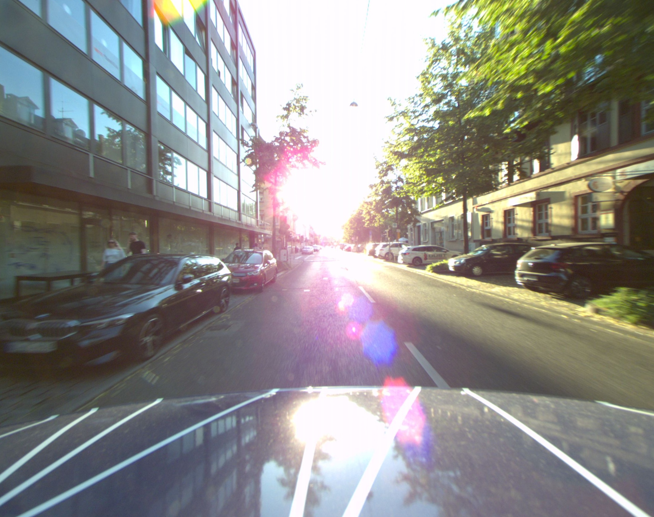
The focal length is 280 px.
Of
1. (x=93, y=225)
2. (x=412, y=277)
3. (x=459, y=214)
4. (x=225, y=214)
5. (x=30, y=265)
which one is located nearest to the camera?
(x=30, y=265)

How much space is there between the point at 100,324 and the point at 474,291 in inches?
411

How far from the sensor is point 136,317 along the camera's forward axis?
3695 mm

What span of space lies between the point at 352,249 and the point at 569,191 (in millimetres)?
45793

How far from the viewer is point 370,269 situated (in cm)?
1869

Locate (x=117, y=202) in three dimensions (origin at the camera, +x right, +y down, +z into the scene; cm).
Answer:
(-631, -168, 817)

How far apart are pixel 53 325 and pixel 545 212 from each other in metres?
20.4

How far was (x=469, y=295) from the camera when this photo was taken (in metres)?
9.22

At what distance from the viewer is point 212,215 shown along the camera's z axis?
15.2m

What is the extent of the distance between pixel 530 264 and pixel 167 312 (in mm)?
9233

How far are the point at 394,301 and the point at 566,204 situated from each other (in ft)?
41.2

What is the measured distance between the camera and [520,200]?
1720 cm

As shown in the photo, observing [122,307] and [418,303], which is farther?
[418,303]

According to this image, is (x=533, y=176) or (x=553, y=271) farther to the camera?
(x=533, y=176)

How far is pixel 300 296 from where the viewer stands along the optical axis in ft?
31.1

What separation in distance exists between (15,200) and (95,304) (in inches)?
219

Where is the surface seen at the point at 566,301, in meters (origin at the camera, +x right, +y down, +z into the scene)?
(6.61, 1.17, 7.68)

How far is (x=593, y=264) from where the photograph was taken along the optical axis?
7240 mm

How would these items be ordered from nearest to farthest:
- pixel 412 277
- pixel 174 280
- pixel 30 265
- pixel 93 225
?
pixel 174 280 < pixel 30 265 < pixel 93 225 < pixel 412 277

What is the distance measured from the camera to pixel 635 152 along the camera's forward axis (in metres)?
10.9

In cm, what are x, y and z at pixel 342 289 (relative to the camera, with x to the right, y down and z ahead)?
(56, 116, 1048)

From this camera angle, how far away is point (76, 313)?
11.8 feet

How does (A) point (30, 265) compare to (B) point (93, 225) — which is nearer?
(A) point (30, 265)
